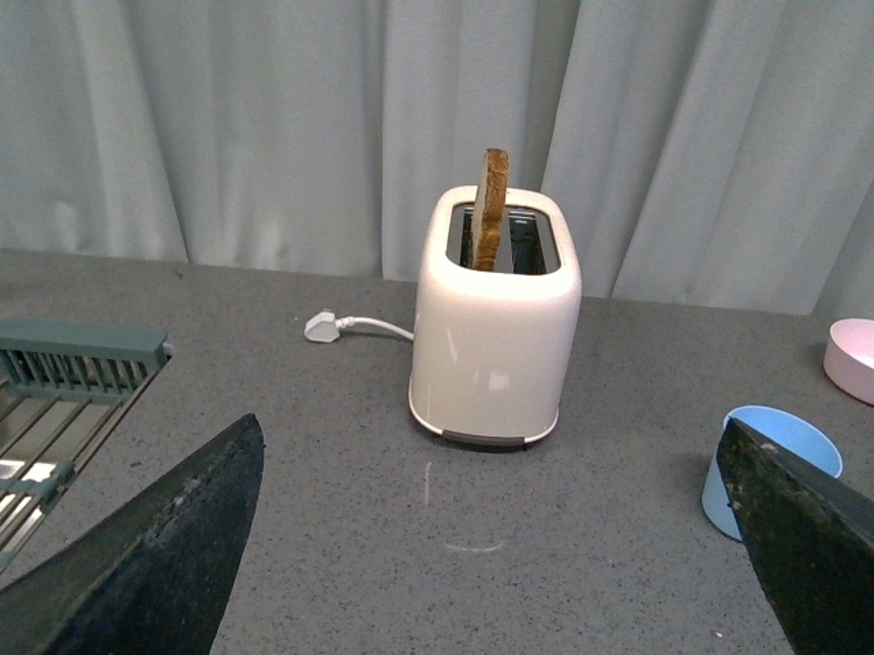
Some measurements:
- Along the line the hand is pointing, how far ahead of the fingertips does the cup lie?
- 25.0 cm
- State whether the cup appears left or right of the gripper.
- Right
